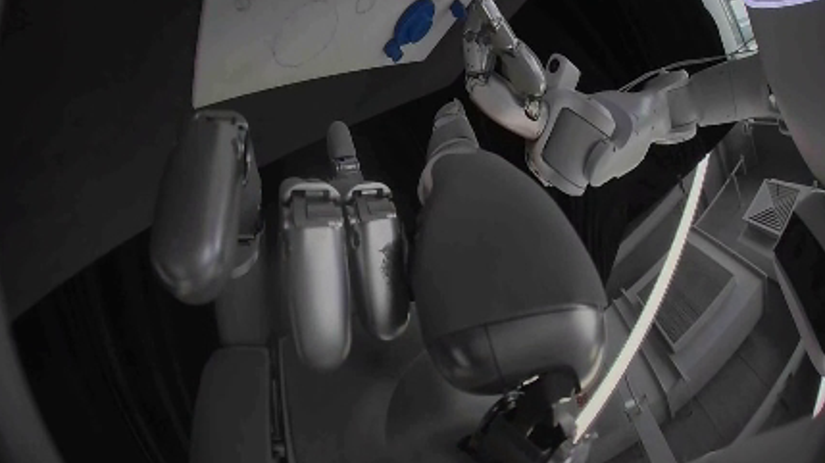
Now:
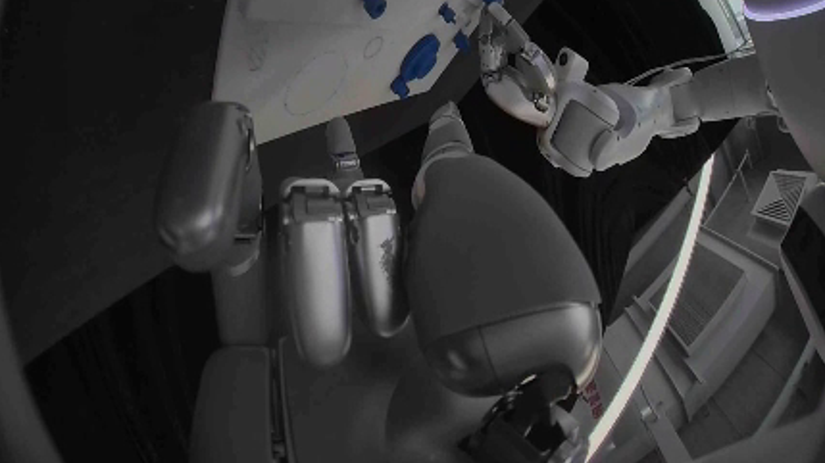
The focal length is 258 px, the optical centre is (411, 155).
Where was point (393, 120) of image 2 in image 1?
[386, 86]
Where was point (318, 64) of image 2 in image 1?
[308, 12]
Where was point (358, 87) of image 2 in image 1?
[350, 44]
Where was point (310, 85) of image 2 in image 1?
[300, 34]
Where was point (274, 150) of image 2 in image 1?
[262, 102]
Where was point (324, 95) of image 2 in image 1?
[314, 47]
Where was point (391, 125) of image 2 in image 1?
[384, 93]
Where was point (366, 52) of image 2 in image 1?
[358, 6]
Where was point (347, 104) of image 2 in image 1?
[338, 62]
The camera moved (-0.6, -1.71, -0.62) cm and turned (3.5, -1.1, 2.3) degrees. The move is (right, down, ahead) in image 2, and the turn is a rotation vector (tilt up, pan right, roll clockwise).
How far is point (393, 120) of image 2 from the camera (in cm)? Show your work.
Same point in image 1: (386, 86)
Lens distortion: too large to triangulate
Estimated depth ≈ 47.7 cm
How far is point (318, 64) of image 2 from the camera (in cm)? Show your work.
Same point in image 1: (308, 12)
Lens distortion: too large to triangulate
Estimated depth ≈ 19.5 cm
